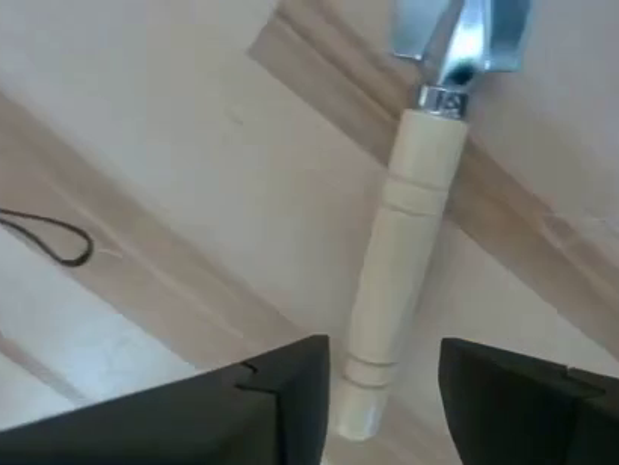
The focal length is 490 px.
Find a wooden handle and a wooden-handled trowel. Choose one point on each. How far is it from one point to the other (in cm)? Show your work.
Wooden handle: at (428, 148), depth: about 11.5 cm
Wooden-handled trowel: at (458, 36), depth: about 10.8 cm
Difference in the image plane: about 2.4 cm
Depth difference = 11.5 - 10.8 = 0.7 cm
Straight-line distance = sqrt(difference in the image plane^2 + depth difference^2) = sqrt(2.4^2 + 0.7^2) = 2.5 cm
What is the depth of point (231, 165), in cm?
13.5
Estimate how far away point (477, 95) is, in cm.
12.1
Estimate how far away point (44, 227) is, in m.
0.15
